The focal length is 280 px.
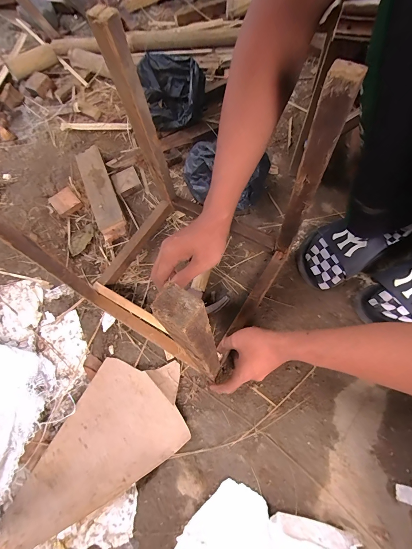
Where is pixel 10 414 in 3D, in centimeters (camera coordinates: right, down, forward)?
(-33.2, 23.7, 46.9)

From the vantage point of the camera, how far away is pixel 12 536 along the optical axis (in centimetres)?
40.3

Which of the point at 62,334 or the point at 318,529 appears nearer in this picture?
the point at 318,529

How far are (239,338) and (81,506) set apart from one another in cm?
34.1

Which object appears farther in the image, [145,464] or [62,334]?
[62,334]

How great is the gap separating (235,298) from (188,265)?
0.642 ft

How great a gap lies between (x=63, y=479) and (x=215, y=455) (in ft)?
0.80

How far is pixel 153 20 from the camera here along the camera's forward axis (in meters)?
0.96

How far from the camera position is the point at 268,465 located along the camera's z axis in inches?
16.95

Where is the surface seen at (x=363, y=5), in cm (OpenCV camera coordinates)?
(19.6, -33.5, 34.4)

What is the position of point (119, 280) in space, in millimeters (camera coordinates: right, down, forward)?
(-184, 12, 590)

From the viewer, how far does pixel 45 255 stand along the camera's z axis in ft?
1.23

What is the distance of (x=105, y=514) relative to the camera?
420 mm

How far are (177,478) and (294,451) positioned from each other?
18.9 cm

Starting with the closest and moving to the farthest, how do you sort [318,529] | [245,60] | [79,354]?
[245,60], [318,529], [79,354]

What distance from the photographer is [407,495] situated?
39.9cm

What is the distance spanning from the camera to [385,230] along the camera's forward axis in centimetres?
44.6

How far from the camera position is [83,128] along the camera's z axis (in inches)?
28.83

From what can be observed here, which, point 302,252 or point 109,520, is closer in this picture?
point 109,520

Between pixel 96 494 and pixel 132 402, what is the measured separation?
0.436 ft

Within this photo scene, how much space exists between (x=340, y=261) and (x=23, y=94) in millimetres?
958

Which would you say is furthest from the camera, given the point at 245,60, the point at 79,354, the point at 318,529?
the point at 79,354

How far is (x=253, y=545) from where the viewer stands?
0.39 m
